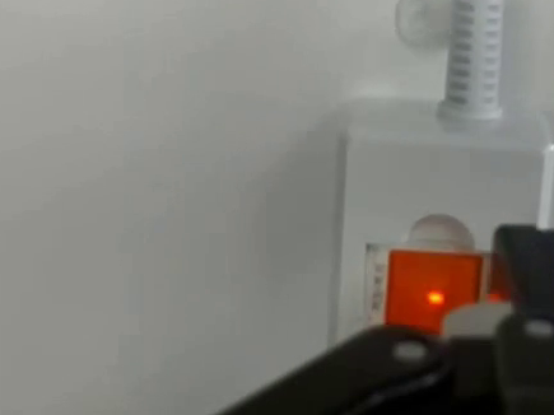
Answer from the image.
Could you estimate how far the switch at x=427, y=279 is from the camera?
8.2in.
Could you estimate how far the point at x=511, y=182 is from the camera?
7.9in.
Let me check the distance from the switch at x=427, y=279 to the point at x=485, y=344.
3.0in.
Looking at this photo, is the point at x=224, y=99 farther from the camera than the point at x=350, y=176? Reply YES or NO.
YES.
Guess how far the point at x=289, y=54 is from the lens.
9.4in.
